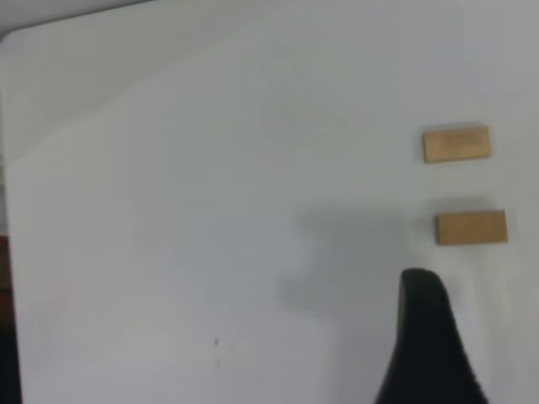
As seen in the frame, should the arched block near [471, 227] be carried up or down to reach the flat block near [457, 144]?
Up.

Is the arched block near [471, 227] under 1 centimeter across?
No.

which way would the flat block near [457, 144] have to go, left or right, to be in the middle of the frame horizontally?
Left.

Fingers open to 5.3 centimeters. Is the flat block near [457, 144] narrow enough for them?
Yes.

